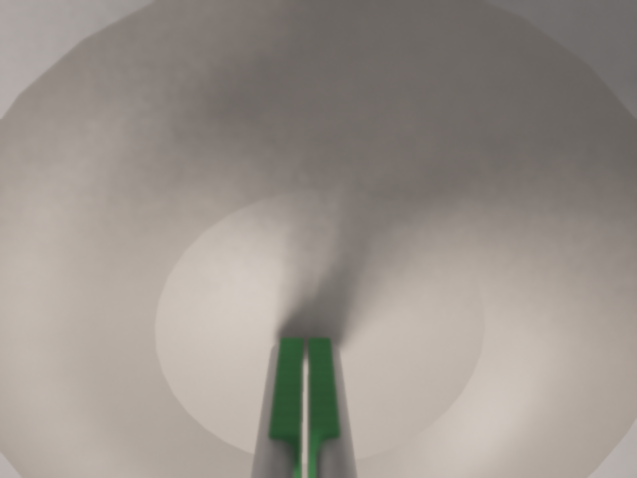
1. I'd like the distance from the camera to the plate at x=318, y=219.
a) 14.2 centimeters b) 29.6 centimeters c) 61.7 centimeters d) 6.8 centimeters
d
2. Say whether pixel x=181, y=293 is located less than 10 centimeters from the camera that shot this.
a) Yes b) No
a
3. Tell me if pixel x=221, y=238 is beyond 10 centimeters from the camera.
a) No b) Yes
a
